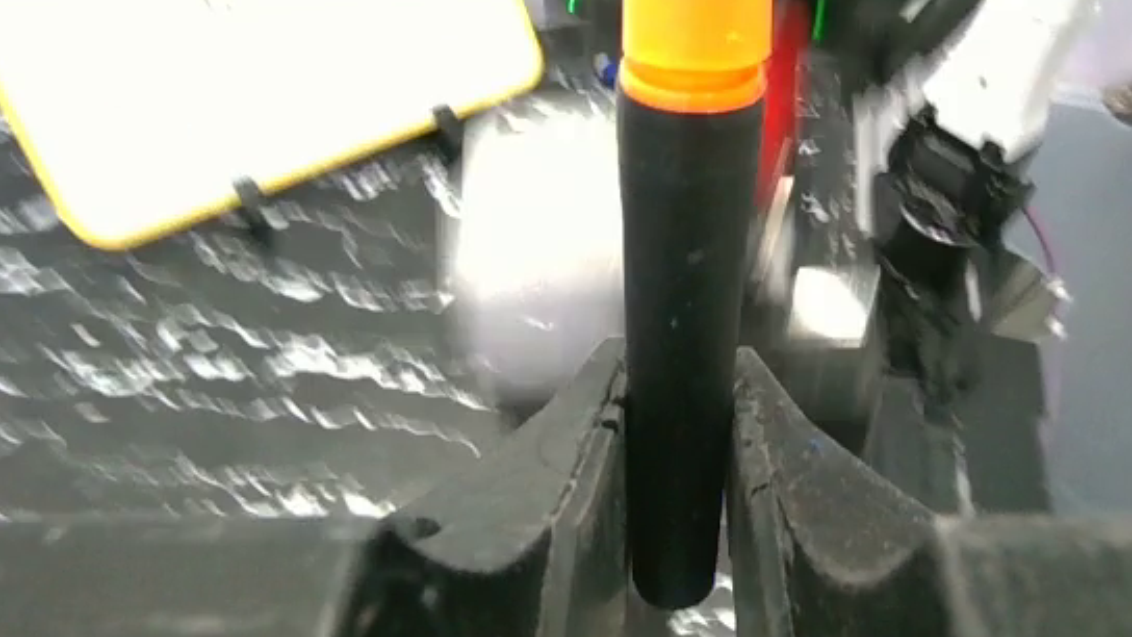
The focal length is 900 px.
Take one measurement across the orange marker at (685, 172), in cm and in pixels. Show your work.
Physical span ≈ 1.4 cm
Edge pixels: (622, 171), (757, 175)
Apparent span = √((757 - 622)² + (175 - 171)²) = 135 px
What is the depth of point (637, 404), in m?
0.114
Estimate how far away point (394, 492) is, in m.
0.500
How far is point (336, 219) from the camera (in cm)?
63.4
